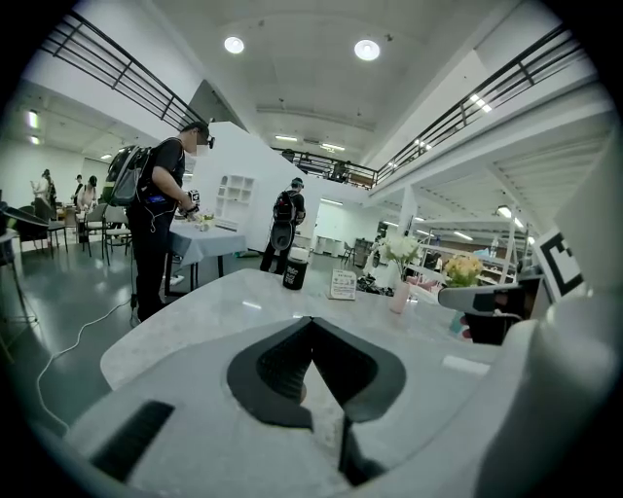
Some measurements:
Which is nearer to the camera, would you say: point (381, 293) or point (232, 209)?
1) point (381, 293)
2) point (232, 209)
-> 1)
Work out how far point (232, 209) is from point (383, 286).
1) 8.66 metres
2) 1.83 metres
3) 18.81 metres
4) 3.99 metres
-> 4)
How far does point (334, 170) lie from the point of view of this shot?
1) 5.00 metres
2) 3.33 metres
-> 1)
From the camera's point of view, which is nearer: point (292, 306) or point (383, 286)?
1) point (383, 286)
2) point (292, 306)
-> 2)
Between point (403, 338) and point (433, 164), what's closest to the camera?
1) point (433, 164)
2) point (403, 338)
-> 2)
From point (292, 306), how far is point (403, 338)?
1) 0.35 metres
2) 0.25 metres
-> 1)
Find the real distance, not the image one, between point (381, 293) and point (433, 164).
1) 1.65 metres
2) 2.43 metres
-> 2)
